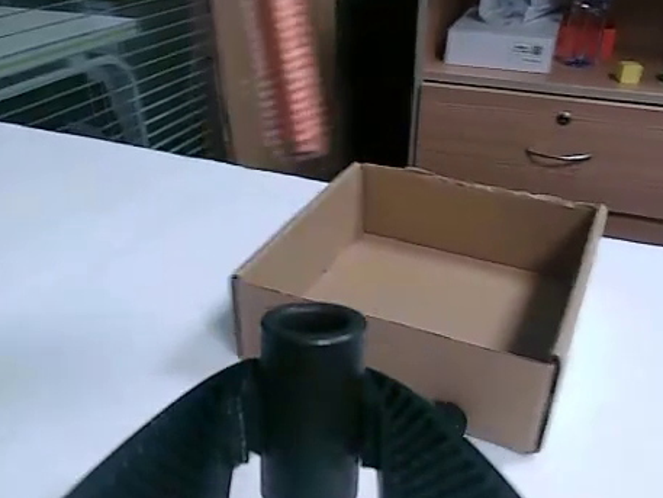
nearer the camera? the surface at [430, 362] or the black sleeve located at [312, 375]
Answer:
the black sleeve located at [312, 375]
Taking 60 cm as the threshold, is the surface at [480, 177] beyond it from the camera? Return a boolean.
Answer:
true
Using depth, how far is the surface at [504, 225] from the black sleeve located at [312, 375]?
Answer:
29.7 cm
